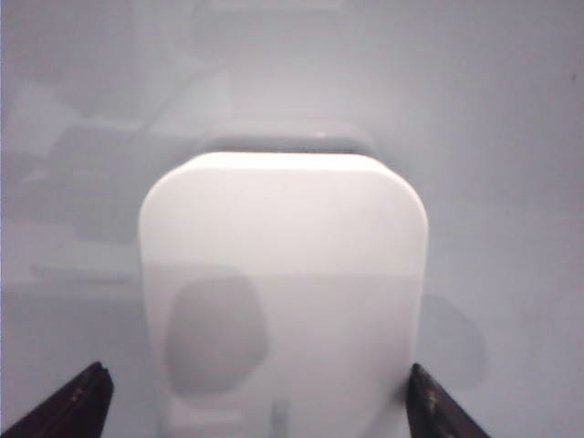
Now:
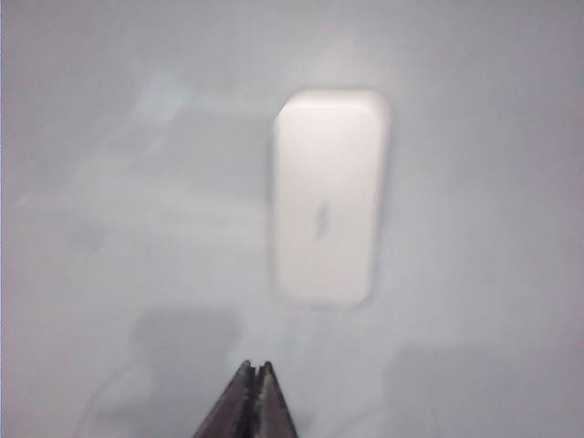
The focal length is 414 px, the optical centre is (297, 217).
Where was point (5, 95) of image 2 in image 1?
out of view
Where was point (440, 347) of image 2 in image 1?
out of view
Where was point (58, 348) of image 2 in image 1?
out of view
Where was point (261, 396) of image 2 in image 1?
on the gripper
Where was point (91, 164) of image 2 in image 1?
out of view
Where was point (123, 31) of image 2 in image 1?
out of view
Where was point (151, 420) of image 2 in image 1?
out of view
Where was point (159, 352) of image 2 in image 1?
out of view
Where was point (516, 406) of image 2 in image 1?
out of view
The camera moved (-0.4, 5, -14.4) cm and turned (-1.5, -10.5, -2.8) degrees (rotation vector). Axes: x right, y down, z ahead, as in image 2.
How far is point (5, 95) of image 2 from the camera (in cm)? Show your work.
Match in image 1: out of view, so can't triangulate
Depth ≈ 26.6 cm
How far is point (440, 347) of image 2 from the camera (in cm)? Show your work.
Match in image 1: out of view, so can't triangulate
Depth ≈ 30.0 cm
